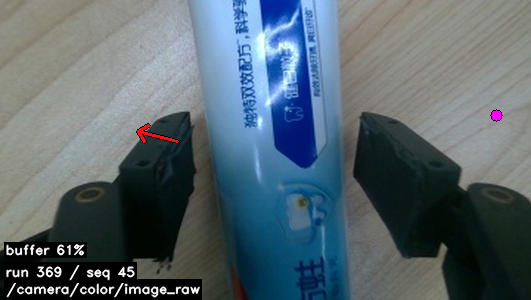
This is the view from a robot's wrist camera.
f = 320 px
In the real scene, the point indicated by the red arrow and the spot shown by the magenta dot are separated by 13.2 centimetres, point to point.
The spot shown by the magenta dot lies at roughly 12.1 centimetres from the camera.
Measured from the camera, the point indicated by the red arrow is 11.1 centimetres away.
